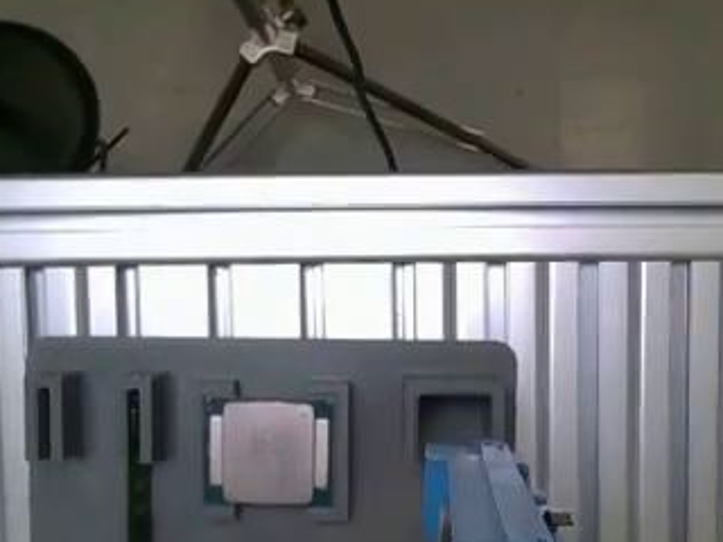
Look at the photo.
Could you work out the distance between pixel (3,308) and pixel (559,152) in mm? No need to be exact. Roughly 924 mm in a straight line.
Compute the depth of pixel (3,308) in camera coordinates. Answer in mm. No need to be exact. 395 mm or so.
Estimate how far pixel (55,150) lies from pixel (572,184) in the physical scene. Answer in mm. No need to be exact. Approximately 897 mm.
Pixel (290,73) — depth in mm? No need to be exact. I'd say 895 mm.
how far apart pixel (150,165) and pixel (290,73)
Answer in mm. No need to be exact. My estimate is 384 mm.
Is pixel (572,184) further away from the camera than pixel (150,165)? no
Tell which is farther away: pixel (98,333) or pixel (559,152). It would be pixel (559,152).
